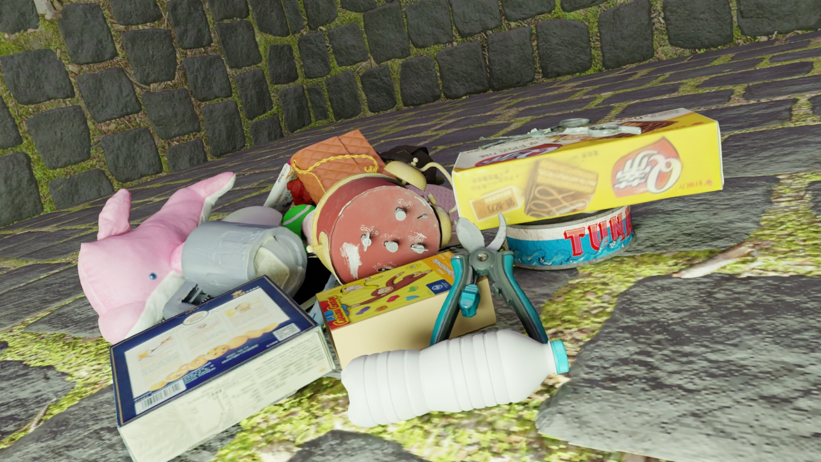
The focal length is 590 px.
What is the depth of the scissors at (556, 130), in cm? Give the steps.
Edge pixels: (479, 139), (635, 126)
Actual size parallel to the image plane ≈ 14.9 cm
Apparent size = √((635 - 479)² + (139 - 126)²) = 157 px
Distance = focal length × actual size / apparent size = 590 × 14.9 / 157 = 56.0 cm
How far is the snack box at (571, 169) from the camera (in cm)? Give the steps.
Edge pixels: (452, 190), (721, 145)
Actual size parallel to the image plane ≈ 26.2 cm
Apparent size = √((721 - 452)² + (190 - 145)²) = 273 px
Distance = focal length × actual size / apparent size = 590 × 26.2 / 273 = 56.6 cm
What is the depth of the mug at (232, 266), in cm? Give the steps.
Edge pixels: (165, 304), (304, 279)
Actual size parallel to the image plane ≈ 14.3 cm
Apparent size = √((304 - 165)² + (304 - 279)²) = 141 px
Distance = focal length × actual size / apparent size = 590 × 14.3 / 141 = 59.8 cm
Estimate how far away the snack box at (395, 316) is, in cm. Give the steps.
Edge pixels: (328, 332), (488, 281)
Actual size parallel to the image plane ≈ 13.9 cm
Apparent size = √((488 - 328)² + (332 - 281)²) = 168 px
Distance = focal length × actual size / apparent size = 590 × 13.9 / 168 = 48.8 cm
